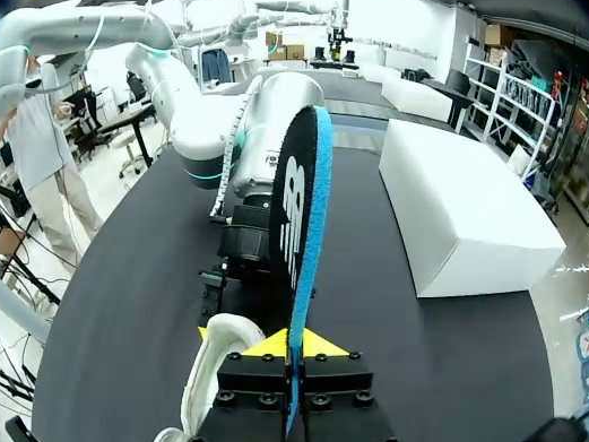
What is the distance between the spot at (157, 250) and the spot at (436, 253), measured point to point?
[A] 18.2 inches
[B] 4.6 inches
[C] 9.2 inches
A
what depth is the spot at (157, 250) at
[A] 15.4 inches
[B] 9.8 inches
A
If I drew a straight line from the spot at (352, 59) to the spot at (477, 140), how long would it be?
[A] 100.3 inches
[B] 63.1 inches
A
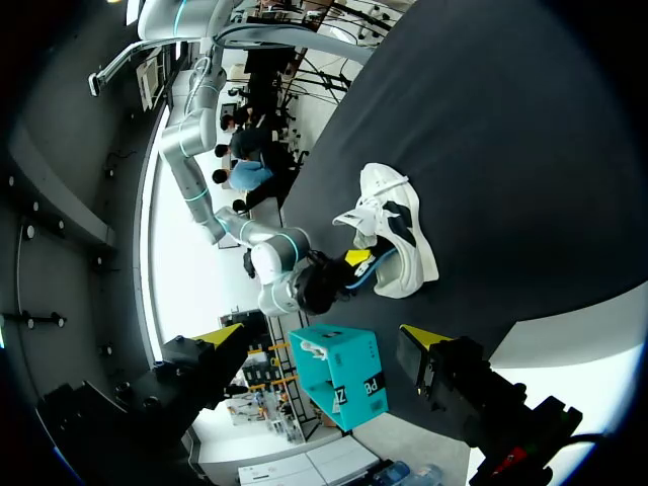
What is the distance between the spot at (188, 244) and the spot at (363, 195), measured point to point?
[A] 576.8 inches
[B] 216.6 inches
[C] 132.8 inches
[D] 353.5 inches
C
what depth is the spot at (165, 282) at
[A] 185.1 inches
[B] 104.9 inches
B
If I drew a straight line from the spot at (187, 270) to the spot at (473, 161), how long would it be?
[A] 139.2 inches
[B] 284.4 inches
A
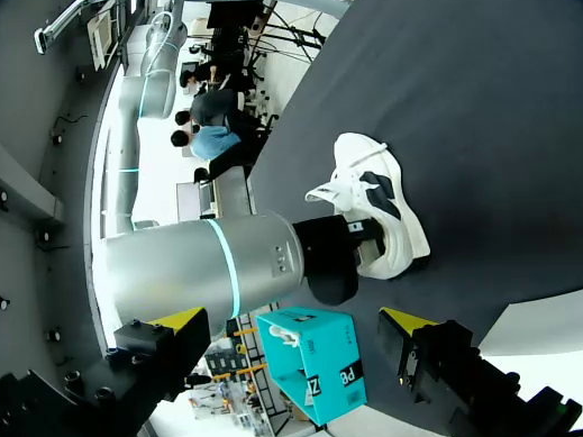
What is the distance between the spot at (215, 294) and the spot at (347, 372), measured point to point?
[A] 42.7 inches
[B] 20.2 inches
B
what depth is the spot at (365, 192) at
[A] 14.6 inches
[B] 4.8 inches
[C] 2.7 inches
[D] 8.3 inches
A
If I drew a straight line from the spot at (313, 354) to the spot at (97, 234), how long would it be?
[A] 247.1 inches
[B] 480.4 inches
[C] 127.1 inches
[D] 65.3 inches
C
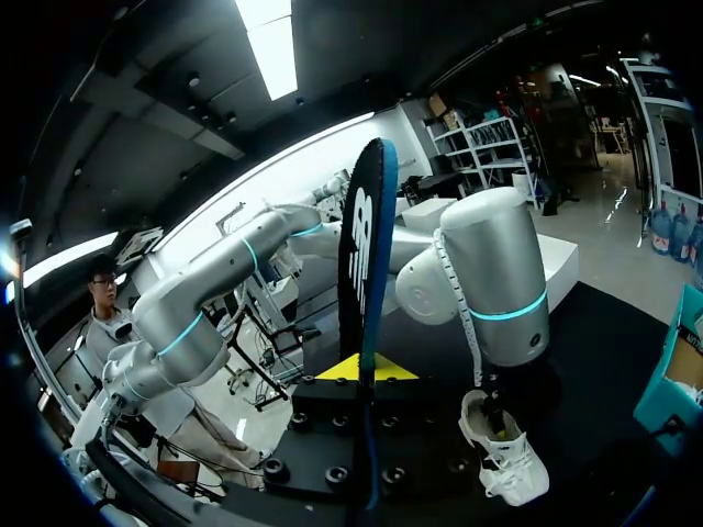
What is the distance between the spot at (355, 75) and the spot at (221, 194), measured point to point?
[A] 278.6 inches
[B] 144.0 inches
B
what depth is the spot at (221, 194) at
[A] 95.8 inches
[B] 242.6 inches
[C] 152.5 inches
C
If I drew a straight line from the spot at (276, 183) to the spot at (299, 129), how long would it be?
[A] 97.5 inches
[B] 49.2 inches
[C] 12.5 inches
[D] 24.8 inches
B
